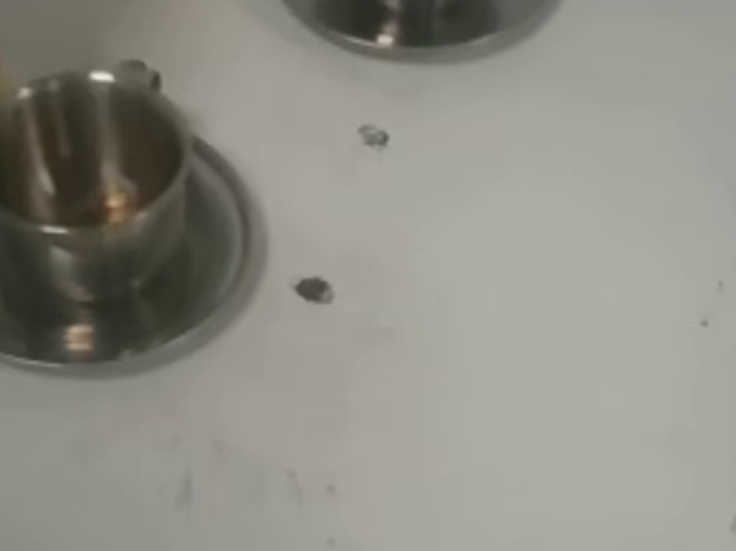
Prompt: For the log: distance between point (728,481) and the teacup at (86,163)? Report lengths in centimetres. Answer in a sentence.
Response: In the real scene, point (728,481) and the teacup at (86,163) are separated by 19.3 cm, point to point.

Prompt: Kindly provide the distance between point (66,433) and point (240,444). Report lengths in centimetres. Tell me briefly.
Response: Going straight from point (66,433) to point (240,444) covers 4.5 cm.

